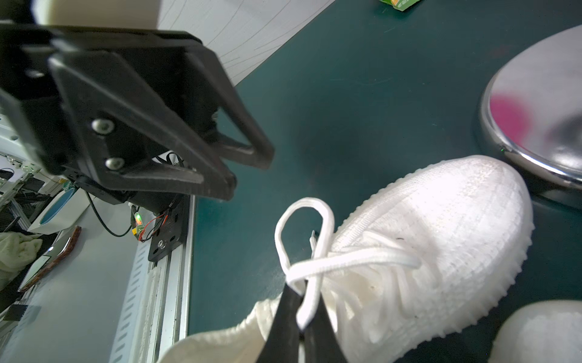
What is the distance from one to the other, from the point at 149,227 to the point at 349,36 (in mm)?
496

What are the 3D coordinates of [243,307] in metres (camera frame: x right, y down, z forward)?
(-0.052, 0.122, 0.207)

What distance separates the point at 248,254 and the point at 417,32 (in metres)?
0.370

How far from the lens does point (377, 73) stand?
29.4 centimetres

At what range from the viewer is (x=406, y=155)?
0.678ft

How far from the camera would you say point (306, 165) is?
266 millimetres

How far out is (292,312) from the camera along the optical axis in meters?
0.073

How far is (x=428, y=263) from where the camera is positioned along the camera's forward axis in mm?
112

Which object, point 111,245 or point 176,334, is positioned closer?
point 176,334

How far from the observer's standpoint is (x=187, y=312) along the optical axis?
9.29 inches

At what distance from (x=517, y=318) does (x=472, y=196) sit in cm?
6.2

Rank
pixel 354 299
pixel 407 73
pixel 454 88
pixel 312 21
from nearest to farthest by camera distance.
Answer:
pixel 354 299 < pixel 454 88 < pixel 407 73 < pixel 312 21

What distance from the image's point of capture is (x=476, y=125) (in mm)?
188

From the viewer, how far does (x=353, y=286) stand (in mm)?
110

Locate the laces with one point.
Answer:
(362, 256)

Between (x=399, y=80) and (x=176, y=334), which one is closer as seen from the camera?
(x=176, y=334)

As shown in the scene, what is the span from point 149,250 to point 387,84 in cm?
43.7

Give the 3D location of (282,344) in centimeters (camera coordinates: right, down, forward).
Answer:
(-0.4, 4.6, 6.1)
